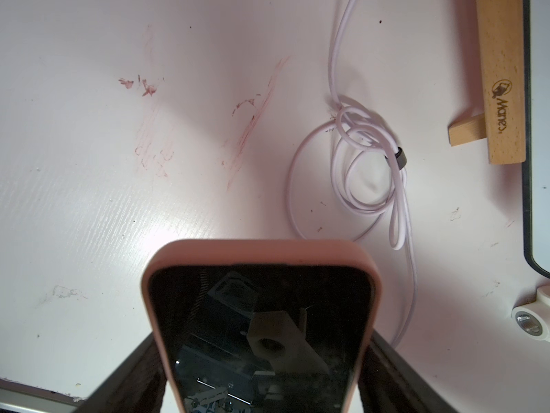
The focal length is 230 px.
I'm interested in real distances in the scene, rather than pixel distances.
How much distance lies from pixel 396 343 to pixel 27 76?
1.447 ft

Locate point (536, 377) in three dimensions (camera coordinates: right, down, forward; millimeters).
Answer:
(428, 262, 407)

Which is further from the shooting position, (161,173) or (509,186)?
(509,186)

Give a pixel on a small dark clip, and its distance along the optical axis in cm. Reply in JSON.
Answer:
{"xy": [400, 159], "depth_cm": 21.3}

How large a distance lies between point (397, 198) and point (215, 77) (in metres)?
0.199

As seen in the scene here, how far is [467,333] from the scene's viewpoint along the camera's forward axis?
0.336 meters

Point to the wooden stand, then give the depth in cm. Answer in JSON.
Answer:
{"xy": [502, 89], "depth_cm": 17.9}

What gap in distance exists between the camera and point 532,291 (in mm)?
342

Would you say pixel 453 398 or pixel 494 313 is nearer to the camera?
pixel 494 313

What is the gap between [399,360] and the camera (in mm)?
75

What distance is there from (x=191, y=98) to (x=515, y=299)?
0.471 m

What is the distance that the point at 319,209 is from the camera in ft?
0.758

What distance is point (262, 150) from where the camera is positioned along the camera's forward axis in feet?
0.663

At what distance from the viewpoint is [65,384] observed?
219 millimetres

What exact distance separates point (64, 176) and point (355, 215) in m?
0.259

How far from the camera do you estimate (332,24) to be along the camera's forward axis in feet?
0.620

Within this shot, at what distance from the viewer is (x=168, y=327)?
80 mm

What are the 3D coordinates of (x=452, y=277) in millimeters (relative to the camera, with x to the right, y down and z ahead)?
(218, 82, 300)

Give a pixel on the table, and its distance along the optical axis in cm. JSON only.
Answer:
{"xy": [41, 161], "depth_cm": 16.5}

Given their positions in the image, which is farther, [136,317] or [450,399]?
[450,399]
